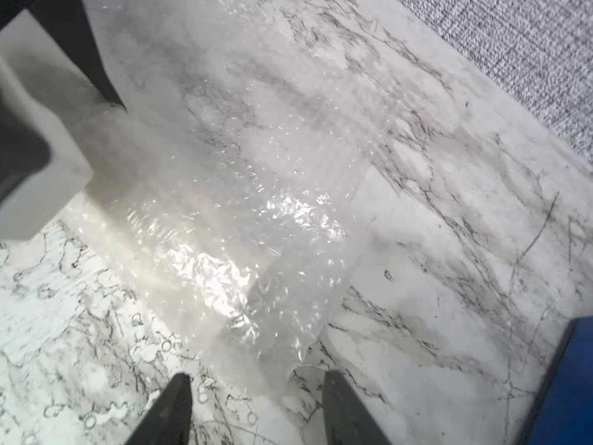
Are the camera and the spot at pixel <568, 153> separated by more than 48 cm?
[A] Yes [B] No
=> B
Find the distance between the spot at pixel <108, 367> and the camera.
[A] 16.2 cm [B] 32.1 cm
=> A
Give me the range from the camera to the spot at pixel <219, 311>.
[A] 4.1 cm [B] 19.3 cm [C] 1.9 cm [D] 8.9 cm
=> B
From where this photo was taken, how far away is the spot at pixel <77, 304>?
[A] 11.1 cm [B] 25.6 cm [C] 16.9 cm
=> C
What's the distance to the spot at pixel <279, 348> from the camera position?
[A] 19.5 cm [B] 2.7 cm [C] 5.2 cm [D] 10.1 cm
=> A
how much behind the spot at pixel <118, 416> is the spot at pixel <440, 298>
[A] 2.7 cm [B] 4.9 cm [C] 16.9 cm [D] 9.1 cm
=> D
